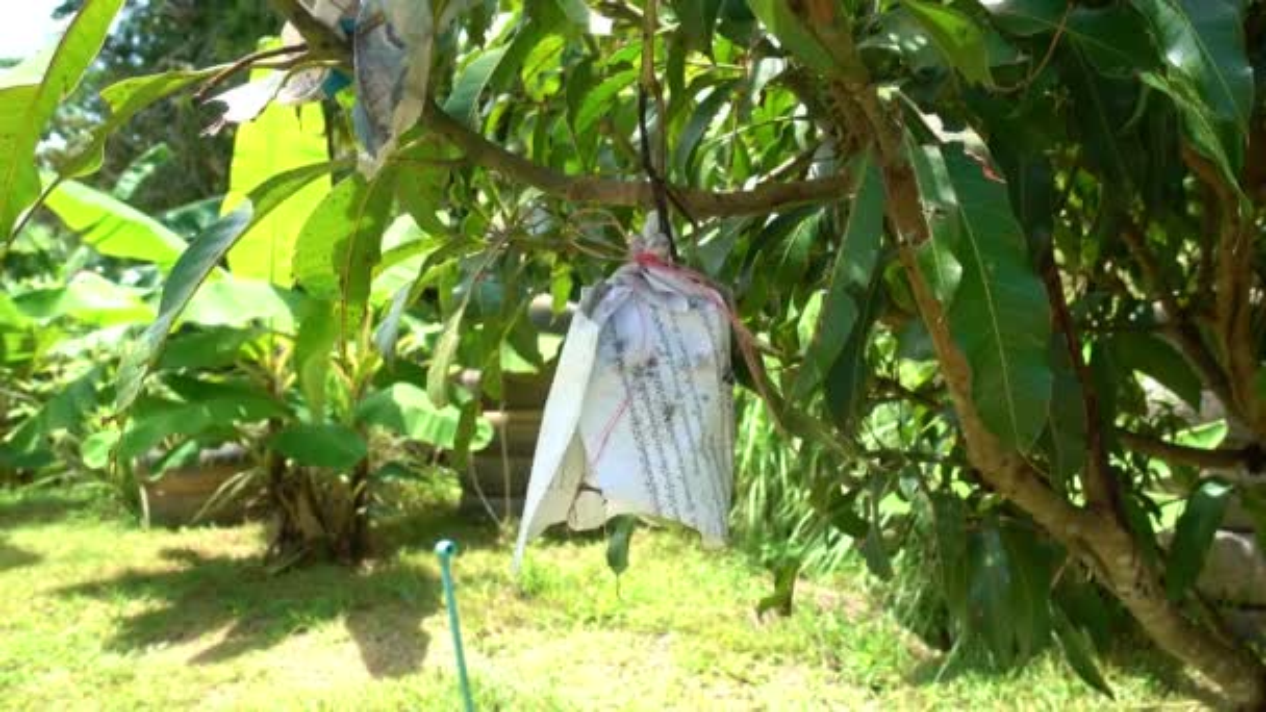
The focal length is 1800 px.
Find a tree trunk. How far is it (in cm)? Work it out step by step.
Pixel: (1027, 481)
Edge pixels: (836, 90), (1244, 706)
Size in the image = √((1244 - 836)² + (706 - 90)²) = 739 px
True size ≈ 81.6 cm
Distance = focal length × true size / size in the image = 1800 × 81.6 / 739 = 198.8 cm
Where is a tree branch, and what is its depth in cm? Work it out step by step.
Pixel: (631, 188)
Edge pixels: (423, 121), (844, 196)
Size in the image = √((844 - 423)² + (196 - 121)²) = 428 px
True size ≈ 38.2 cm
Distance = focal length × true size / size in the image = 1800 × 38.2 / 428 = 160.7 cm
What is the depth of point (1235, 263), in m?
2.129
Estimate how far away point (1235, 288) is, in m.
2.163
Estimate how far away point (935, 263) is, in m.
1.486
